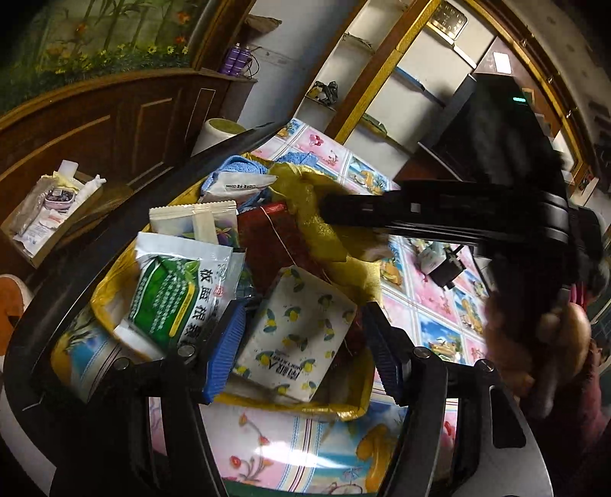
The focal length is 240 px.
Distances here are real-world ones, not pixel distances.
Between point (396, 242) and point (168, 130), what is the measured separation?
50.36 inches

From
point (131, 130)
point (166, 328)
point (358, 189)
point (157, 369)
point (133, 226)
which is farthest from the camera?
point (131, 130)

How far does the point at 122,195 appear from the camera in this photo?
0.506 m

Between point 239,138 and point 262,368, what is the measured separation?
43.2cm

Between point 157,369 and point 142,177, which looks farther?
point 142,177

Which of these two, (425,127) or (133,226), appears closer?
(133,226)

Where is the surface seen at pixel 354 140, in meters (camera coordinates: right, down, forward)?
(0.379, -0.793, 1.549)

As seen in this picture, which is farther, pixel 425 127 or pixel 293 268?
pixel 425 127

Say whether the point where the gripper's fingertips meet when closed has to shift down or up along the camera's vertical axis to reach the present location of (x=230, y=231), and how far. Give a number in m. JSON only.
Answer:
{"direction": "up", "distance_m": 0.047}

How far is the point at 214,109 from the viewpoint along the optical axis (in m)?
1.181

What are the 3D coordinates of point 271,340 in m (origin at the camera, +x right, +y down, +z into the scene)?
(-0.017, 0.050, 0.124)

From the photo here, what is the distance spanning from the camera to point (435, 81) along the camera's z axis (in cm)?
114.5

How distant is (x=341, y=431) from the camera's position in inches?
5.70

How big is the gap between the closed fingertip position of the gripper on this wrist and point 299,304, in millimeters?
5

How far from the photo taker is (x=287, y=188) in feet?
0.785

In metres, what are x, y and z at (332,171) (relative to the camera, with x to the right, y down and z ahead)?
(0.070, -0.182, 0.522)

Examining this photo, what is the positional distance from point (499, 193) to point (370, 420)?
198 millimetres

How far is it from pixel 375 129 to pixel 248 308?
5.512 ft

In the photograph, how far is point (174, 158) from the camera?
126.9 centimetres

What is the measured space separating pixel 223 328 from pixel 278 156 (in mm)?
417

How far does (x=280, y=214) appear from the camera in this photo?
22.2 centimetres

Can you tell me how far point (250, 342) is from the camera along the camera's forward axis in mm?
120

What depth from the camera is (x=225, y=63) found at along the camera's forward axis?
101.9 centimetres

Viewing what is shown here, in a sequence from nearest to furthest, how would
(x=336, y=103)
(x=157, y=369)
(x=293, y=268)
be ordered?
(x=157, y=369) < (x=293, y=268) < (x=336, y=103)

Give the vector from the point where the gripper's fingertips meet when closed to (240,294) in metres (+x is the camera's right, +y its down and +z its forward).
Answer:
(-0.036, -0.008, 0.003)

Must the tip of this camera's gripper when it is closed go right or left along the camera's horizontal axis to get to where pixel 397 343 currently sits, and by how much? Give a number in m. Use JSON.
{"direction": "right", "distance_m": 0.038}

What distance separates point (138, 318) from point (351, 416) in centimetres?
13.3
